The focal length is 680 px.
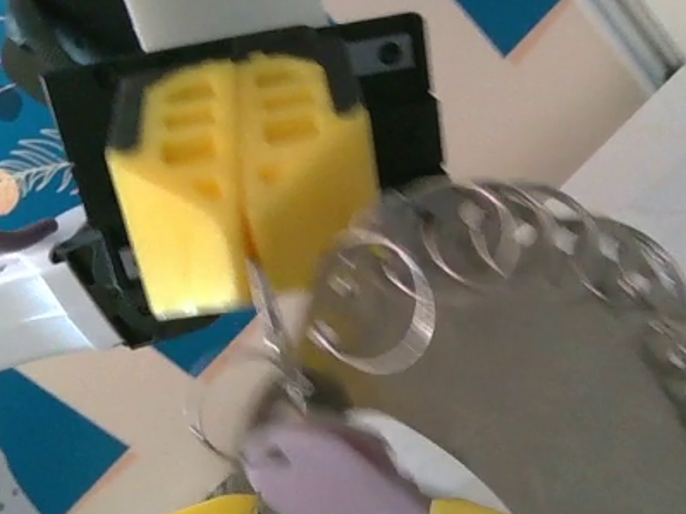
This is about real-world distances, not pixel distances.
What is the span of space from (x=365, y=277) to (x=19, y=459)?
841 mm

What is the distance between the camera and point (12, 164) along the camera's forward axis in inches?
28.17

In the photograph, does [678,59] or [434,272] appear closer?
[434,272]

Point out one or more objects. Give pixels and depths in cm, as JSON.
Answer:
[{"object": "key", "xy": [327, 489], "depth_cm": 11.0}]

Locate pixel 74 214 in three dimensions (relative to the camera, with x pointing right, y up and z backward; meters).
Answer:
(-0.124, 0.020, -0.312)

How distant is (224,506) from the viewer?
0.083 metres

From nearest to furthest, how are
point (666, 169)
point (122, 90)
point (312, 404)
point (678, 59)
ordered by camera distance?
point (312, 404) < point (122, 90) < point (666, 169) < point (678, 59)

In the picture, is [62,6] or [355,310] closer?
[355,310]

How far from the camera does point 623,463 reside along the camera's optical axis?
0.423 feet

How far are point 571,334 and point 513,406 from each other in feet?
0.061

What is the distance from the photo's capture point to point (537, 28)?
76.3cm

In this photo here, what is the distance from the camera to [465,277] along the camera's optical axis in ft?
0.391

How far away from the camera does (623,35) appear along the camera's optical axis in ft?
2.512

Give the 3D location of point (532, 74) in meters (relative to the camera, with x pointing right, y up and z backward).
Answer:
(0.215, 0.207, -0.779)

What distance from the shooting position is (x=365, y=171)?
0.419 ft

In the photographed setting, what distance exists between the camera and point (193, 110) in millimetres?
138

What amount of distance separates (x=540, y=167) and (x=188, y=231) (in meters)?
0.753
